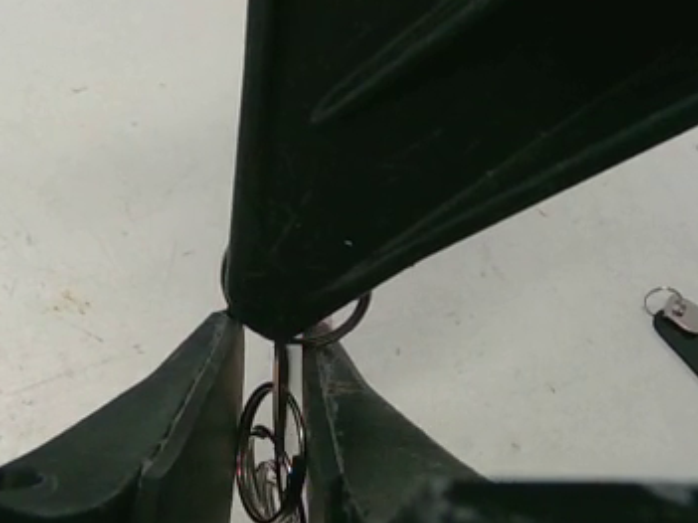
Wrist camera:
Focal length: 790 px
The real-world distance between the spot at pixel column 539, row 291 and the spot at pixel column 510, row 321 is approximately 1.1 inches.
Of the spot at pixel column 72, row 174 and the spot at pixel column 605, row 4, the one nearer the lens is the spot at pixel column 605, row 4.
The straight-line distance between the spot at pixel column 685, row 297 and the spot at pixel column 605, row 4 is 14.4 inches.
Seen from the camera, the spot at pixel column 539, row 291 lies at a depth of 15.9 inches.
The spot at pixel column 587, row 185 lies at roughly 18.3 inches from the camera.
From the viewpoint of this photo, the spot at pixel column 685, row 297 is 16.6 inches away.
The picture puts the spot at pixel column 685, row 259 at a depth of 17.3 inches.
